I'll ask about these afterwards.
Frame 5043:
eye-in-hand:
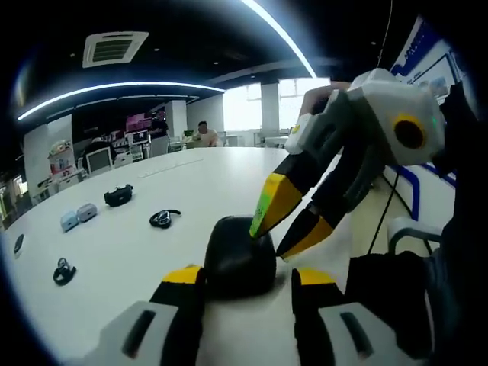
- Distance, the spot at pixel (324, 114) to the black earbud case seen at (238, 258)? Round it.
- 11 cm
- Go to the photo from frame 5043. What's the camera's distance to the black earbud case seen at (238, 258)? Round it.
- 10 cm
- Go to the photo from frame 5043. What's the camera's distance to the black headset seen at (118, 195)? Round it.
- 25 cm
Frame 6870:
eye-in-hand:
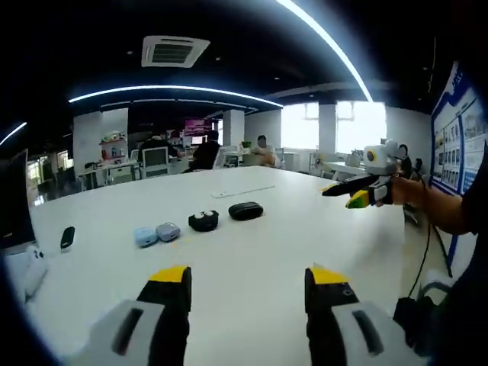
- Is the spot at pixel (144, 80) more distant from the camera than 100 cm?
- yes
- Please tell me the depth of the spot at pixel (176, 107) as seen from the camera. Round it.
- 492 cm
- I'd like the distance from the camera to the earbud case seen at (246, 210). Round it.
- 41 cm
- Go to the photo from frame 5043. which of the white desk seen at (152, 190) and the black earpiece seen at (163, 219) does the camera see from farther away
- the white desk
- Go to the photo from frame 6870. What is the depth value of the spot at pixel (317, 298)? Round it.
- 7 cm
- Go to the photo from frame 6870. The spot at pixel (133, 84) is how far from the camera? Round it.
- 229 cm
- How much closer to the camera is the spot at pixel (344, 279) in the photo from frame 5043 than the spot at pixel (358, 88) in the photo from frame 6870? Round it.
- 275 cm
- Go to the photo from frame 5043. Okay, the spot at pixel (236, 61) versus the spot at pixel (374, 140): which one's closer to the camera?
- the spot at pixel (374, 140)
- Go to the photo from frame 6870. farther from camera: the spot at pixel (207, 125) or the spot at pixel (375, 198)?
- the spot at pixel (207, 125)
